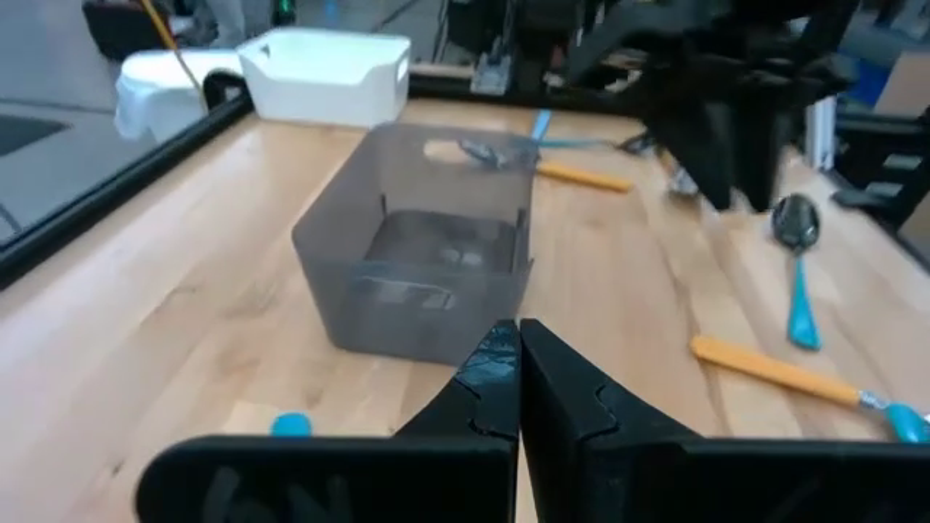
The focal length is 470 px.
To be level with the grey container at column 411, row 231, the gripper must still advance 0.309 m.
To be level with the orange handle at column 715, row 350, the gripper must still advance 0.181 m.
To be level with the spoon at column 795, row 220, the gripper must still advance 0.325 m.
To be level with the light-blue handle at column 802, row 326, the gripper must still advance 0.209 m.
